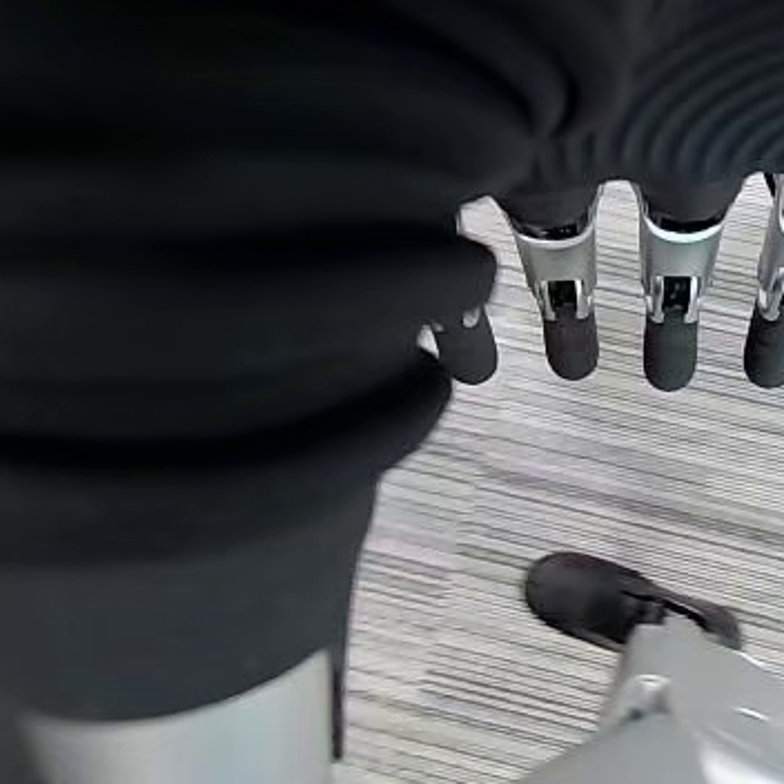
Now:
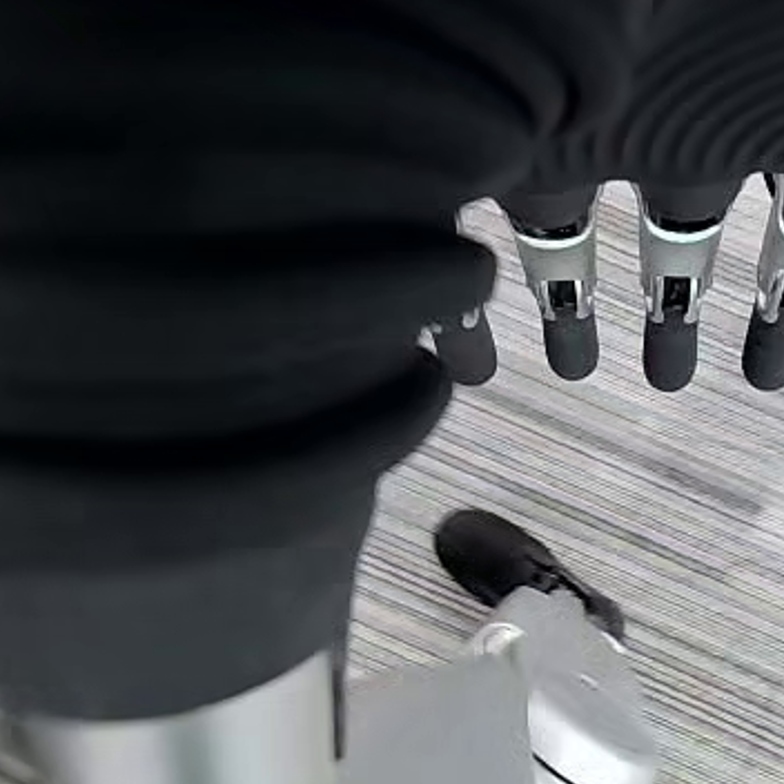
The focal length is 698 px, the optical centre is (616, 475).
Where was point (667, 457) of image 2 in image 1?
[749, 518]
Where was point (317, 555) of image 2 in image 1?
on the gripper
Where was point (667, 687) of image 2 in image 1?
out of view
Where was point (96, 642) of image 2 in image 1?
on the gripper
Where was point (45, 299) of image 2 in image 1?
on the gripper
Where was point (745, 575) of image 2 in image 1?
out of view
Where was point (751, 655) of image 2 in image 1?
out of view
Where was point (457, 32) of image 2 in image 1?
on the gripper
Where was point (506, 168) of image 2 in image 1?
on the gripper
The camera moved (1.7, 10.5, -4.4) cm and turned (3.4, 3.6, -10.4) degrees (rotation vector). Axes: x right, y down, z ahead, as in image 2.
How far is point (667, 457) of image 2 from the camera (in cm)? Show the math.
In image 1: (749, 518)
Lens distortion: small
Without the rotation = (749, 518) rotated by (-3.4, -3.6, 10.4) degrees = (691, 578)
Disparity in y = 578 − 457 = 121 px
Pixels from centre = 578 − 475 = 103 px
Depth = (focal length × move down − pixels from centre × move ahead) / disparity = (698 × 10.5 − 103 × (-4.4)) / 121 = (7329 − (-453.2)) / 121 = 7782.2 / 121 = 64.3 cm
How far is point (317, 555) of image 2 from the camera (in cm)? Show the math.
In image 1: it moves with the camera, so can't triangulate
Depth ≈ 6.0 cm
